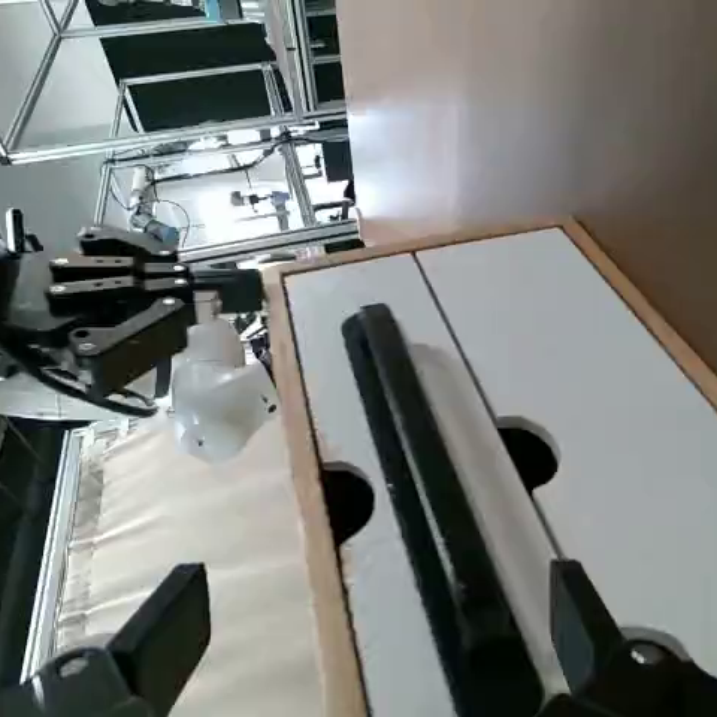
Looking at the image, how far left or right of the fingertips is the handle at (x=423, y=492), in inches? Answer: 0.4 to the right
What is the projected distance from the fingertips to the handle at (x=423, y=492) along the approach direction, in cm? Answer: 6.4
